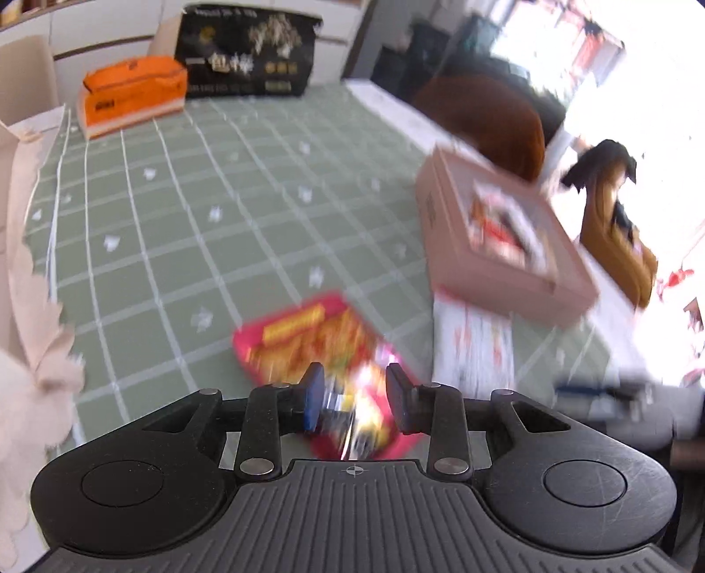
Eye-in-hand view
How far apart, point to point, are the spot at (247,530) and the spot at (134,56)? Use inches.
51.9 inches
Identify whichever of the spot at (134,56) and the spot at (84,259) lies farther from the camera.
the spot at (134,56)
What's the depth of the spot at (411,358) in this frame? Use inches.
9.8 inches
How far does the camera sit from the spot at (247,530)? Use inches.
1.7 inches
